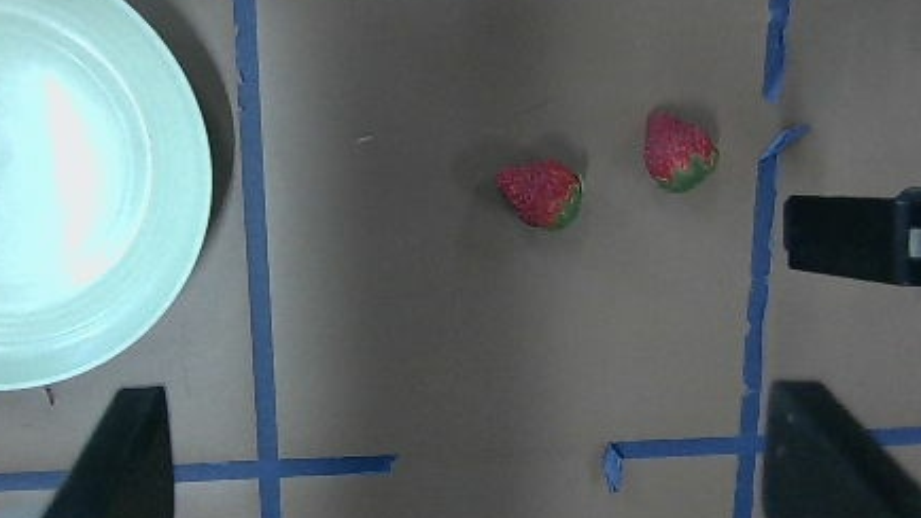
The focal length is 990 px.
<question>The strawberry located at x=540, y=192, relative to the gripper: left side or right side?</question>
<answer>I'd say right.</answer>
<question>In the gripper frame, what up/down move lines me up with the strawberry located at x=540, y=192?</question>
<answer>You'd move 0.028 metres down.</answer>
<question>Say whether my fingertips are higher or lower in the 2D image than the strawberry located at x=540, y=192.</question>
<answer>The fingertips are lower in the 2D image.</answer>
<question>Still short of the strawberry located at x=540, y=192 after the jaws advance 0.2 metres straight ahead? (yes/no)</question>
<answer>yes</answer>
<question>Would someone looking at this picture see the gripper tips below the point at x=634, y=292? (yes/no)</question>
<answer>Yes.</answer>
